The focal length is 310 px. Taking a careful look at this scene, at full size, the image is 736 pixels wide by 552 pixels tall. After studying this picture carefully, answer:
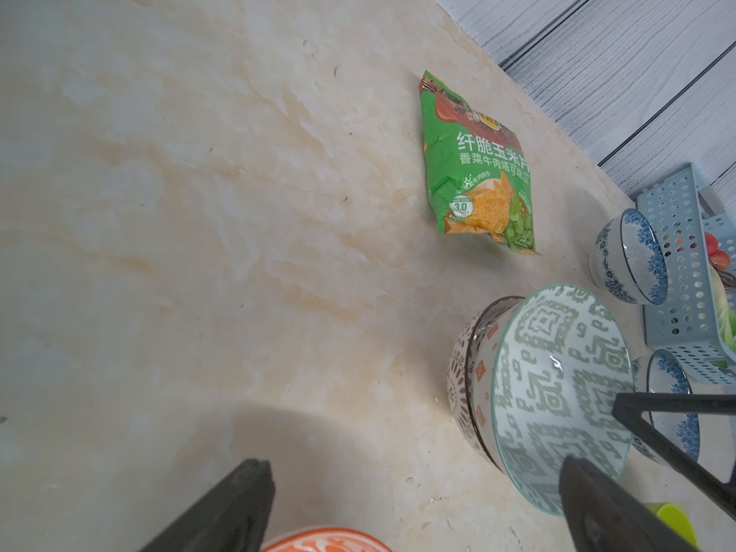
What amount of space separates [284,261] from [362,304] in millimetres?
59

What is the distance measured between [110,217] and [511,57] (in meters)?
0.44

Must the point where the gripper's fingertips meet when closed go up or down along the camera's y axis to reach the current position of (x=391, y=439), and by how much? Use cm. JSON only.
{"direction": "down", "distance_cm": 5.0}

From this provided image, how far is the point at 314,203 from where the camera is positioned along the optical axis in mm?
223

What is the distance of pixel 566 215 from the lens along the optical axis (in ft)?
1.25

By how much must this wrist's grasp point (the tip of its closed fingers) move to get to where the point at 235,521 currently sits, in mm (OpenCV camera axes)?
(-43, 2, -16)

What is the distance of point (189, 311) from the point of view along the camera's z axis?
175 mm

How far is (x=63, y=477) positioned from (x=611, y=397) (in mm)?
296

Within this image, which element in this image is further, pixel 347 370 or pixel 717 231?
pixel 717 231

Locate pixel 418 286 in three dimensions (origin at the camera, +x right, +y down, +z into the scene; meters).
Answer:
(0.042, 0.008, 0.246)

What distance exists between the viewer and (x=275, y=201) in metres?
0.21

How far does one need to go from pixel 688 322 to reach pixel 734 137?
0.28m

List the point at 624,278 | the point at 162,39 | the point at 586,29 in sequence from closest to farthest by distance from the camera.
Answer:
1. the point at 162,39
2. the point at 624,278
3. the point at 586,29

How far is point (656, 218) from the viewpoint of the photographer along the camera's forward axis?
1.501ft

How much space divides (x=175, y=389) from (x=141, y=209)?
9.0 centimetres

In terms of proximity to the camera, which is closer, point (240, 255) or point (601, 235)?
point (240, 255)

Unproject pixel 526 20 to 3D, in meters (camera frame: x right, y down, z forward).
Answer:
(0.186, -0.279, 0.350)

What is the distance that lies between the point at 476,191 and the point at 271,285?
0.562ft

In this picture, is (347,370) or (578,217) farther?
(578,217)

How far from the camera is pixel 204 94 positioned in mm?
208

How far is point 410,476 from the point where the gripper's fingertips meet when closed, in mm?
135

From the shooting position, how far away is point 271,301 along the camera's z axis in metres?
0.20

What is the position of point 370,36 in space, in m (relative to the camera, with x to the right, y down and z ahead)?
(0.004, -0.203, 0.290)

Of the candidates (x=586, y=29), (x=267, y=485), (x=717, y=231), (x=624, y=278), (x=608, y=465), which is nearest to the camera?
(x=267, y=485)

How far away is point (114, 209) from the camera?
0.17 meters

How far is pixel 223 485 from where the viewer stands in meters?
0.08

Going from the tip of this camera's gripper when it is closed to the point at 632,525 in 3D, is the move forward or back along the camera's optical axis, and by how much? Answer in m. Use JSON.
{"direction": "back", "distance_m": 0.036}
